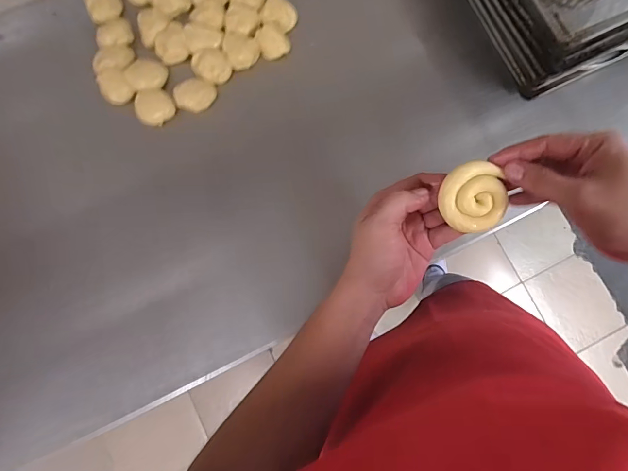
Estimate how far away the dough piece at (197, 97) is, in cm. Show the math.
Endpoints: (172, 95), (217, 95)
Physical size ≈ 6.9 cm
Apparent size = 217 - 172 = 45 px
Focal length ≈ 380 px
Distance from the camera = focal length × physical size / apparent size = 380 × 6.9 / 45 = 58.3 cm
